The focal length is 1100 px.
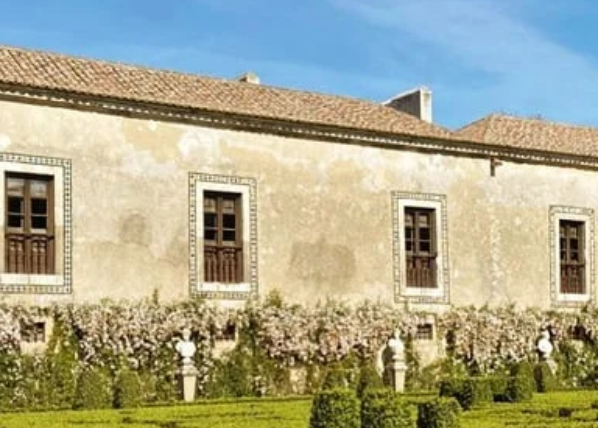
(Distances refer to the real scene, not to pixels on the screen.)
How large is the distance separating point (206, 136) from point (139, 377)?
186 inches

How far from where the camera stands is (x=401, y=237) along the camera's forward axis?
22.8 m

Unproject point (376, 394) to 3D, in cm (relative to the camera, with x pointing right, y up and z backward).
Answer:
(78, -182, -1099)

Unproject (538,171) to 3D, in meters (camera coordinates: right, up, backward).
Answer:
(5.45, 0.96, -25.02)

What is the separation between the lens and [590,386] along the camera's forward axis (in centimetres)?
2341

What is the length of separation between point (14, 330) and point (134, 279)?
248 centimetres

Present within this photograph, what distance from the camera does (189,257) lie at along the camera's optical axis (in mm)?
20405

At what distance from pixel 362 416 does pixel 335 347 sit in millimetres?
10454

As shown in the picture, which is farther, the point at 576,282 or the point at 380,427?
the point at 576,282

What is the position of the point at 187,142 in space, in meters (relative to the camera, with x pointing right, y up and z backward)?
(-2.08, 1.34, -20.61)

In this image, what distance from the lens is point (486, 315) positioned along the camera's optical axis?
77.1 ft

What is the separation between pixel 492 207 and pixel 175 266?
306 inches

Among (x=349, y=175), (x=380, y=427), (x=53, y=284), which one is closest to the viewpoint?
(x=380, y=427)

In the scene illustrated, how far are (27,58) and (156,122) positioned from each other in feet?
8.64

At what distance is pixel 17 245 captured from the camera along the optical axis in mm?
18763

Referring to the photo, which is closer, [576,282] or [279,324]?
[279,324]

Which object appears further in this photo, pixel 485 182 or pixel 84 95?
pixel 485 182

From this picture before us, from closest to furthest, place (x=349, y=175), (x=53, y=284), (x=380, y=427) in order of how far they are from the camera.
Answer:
(x=380, y=427)
(x=53, y=284)
(x=349, y=175)

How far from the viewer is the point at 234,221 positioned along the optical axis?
2110 cm

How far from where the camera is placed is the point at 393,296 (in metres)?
22.6

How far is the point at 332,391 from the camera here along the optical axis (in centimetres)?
1065

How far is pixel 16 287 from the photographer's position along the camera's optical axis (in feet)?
60.7

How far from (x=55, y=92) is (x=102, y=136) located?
1.16 metres
